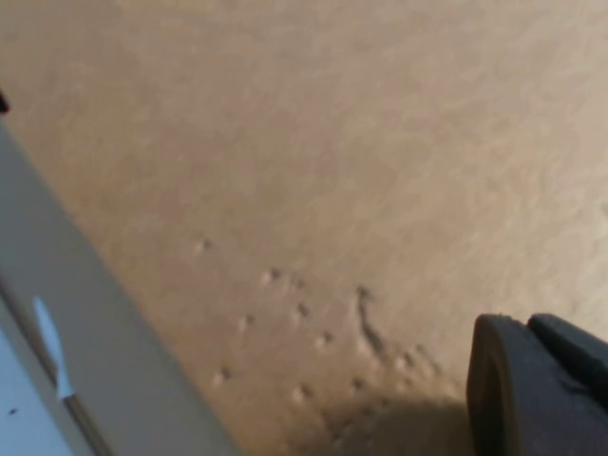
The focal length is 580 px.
I'd like the distance from the camera to pixel 8,426. Round it. Don't use digits. Thirty-three centimetres
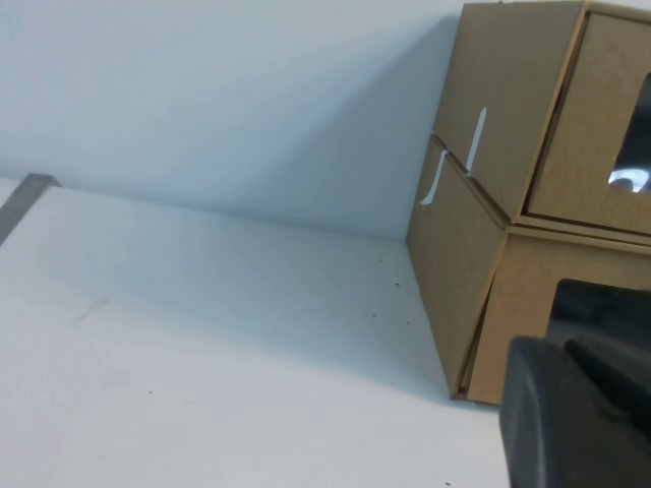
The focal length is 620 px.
I'd like the distance from the camera to pixel 249,390. Round it. Don't use digits. Forty-five centimetres
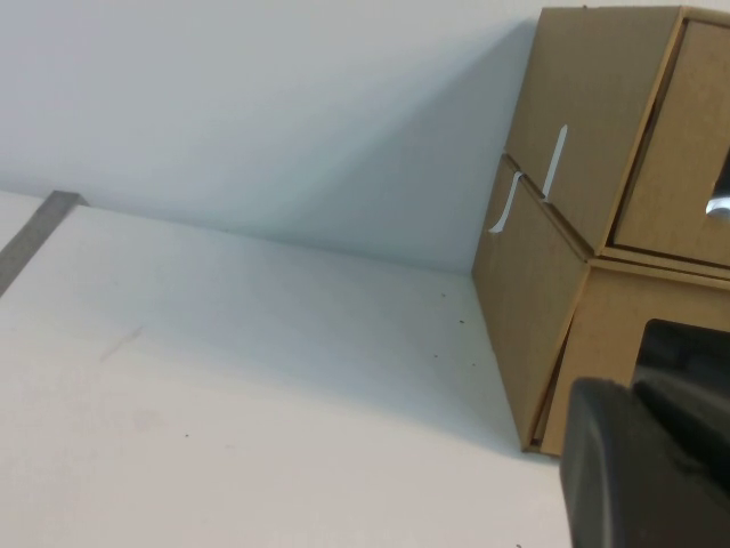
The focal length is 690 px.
I'd like the distance from the camera to pixel 168,349. Round it. Don't use digits. Fifty-four centimetres
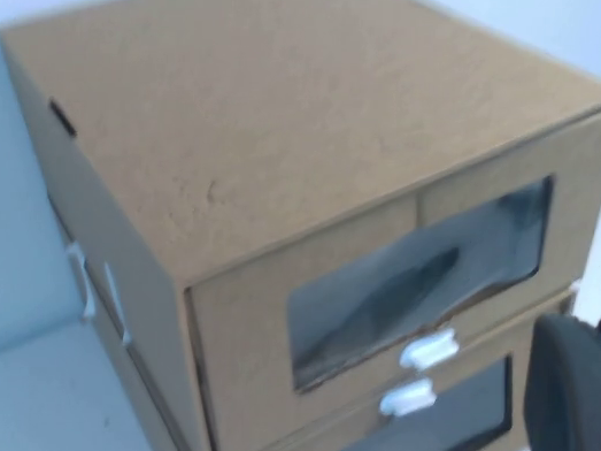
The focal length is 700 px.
I'd like the distance from the camera to pixel 454,69. Round it. Don't use digits. Forty centimetres
